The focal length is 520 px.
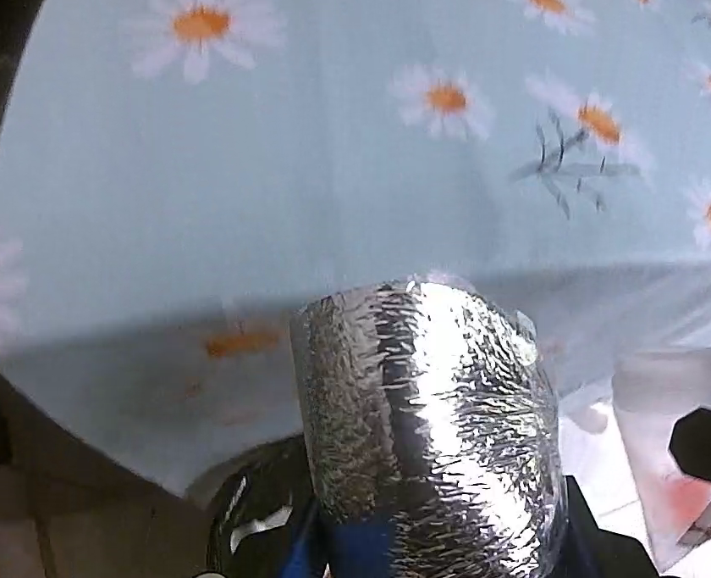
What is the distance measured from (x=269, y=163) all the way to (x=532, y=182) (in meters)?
0.095

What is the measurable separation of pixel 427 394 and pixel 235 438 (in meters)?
0.286

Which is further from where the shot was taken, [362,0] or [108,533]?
[108,533]

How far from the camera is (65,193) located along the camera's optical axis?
5.72 inches

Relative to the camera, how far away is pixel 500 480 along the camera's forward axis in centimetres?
8.4

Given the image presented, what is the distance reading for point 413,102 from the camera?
18.8 cm

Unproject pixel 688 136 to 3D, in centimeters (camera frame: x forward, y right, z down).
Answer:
(22.8, 17.1, -8.8)

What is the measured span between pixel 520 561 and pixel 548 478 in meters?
0.017

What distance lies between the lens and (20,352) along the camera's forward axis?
0.128m

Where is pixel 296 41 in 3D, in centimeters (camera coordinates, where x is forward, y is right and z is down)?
(19.1, -2.6, -9.8)

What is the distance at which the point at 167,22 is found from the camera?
0.184 metres

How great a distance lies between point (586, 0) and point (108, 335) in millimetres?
309

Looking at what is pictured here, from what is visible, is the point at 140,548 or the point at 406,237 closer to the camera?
the point at 406,237

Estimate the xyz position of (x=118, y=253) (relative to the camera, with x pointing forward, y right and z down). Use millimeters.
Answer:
(141, -69, -12)

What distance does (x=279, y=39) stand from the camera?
190 mm

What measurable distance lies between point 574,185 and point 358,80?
0.092m

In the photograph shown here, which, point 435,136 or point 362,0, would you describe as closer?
point 435,136

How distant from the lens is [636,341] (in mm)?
319

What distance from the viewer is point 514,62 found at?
0.704 ft

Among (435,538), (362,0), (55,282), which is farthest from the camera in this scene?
(362,0)

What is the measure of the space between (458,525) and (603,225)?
145 mm

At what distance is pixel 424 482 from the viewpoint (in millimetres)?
81

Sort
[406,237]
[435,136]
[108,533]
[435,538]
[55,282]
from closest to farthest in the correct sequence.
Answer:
[435,538] < [55,282] < [406,237] < [435,136] < [108,533]
